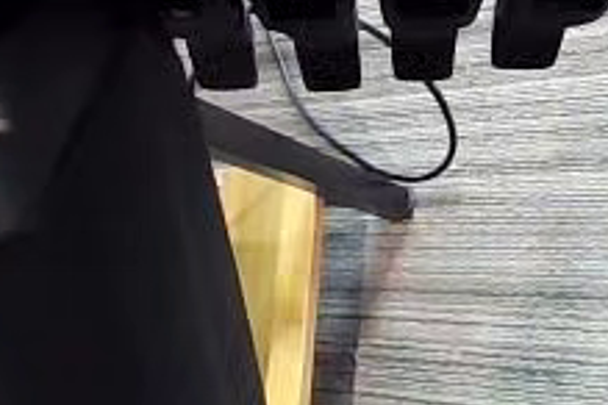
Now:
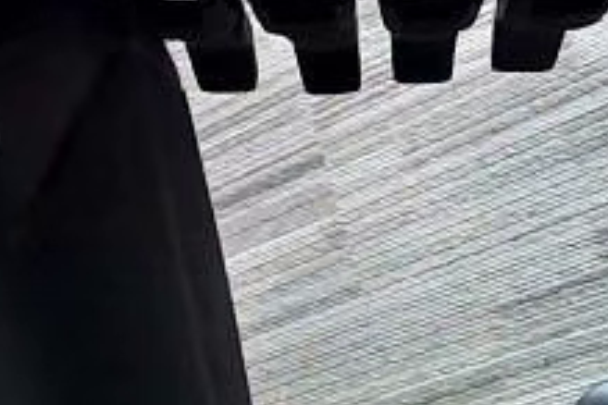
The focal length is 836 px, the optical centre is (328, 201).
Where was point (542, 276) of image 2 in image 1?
out of view
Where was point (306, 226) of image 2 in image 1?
out of view
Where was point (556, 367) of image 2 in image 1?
out of view
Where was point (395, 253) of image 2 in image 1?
out of view
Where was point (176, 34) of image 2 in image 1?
on the gripper
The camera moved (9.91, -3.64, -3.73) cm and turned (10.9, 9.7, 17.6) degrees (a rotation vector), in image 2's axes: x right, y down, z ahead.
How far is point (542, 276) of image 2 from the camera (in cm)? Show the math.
In image 1: out of view, so can't triangulate
Depth by eye ≈ 58.9 cm
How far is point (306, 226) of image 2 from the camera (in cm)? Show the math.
In image 1: out of view, so can't triangulate
Depth by eye ≈ 67.9 cm
